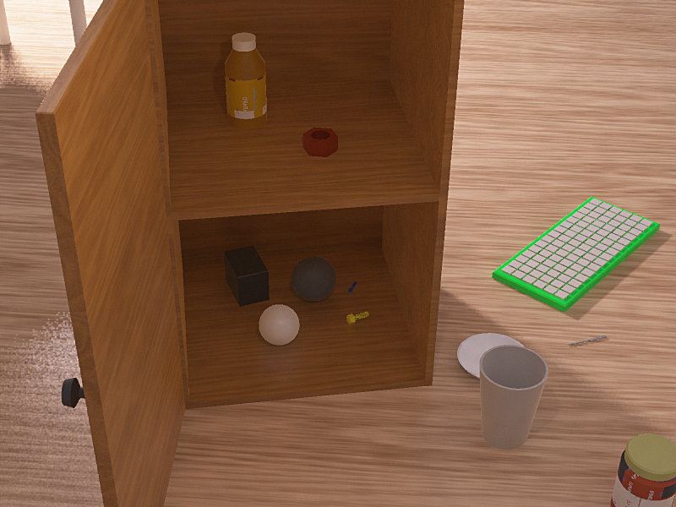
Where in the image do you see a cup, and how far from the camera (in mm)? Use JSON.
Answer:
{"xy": [506, 403], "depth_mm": 1250}

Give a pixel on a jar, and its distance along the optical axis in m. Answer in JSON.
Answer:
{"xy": [646, 473], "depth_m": 1.147}

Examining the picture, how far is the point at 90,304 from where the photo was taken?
866 mm

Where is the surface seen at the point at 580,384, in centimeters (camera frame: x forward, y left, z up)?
(140.8, -33.1, -17.9)

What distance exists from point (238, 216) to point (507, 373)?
19.48 inches

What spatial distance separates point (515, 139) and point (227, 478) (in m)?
0.992

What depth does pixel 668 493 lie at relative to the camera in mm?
1160

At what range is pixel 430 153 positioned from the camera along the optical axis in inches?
49.50

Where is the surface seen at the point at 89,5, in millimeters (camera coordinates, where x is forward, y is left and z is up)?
(2510, 605, 603)

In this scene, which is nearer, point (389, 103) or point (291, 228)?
point (389, 103)

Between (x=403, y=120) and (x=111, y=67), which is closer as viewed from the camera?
(x=111, y=67)

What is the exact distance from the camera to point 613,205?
175.9 cm

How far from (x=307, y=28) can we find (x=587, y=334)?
0.593 meters

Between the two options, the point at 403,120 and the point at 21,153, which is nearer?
the point at 403,120

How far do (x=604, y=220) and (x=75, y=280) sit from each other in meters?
1.101

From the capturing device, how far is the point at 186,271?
1.595 metres

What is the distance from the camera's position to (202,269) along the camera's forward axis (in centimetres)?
159.9

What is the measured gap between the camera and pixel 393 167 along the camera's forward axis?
1276mm

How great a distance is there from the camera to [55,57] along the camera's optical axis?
2.263 metres
